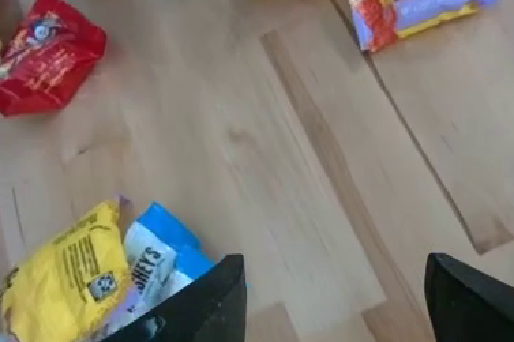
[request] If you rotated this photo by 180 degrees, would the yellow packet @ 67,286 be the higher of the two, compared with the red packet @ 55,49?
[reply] yes
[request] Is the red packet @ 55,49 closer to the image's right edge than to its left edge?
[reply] no
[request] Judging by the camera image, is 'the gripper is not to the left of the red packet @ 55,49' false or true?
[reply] true
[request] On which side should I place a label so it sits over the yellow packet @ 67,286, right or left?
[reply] left
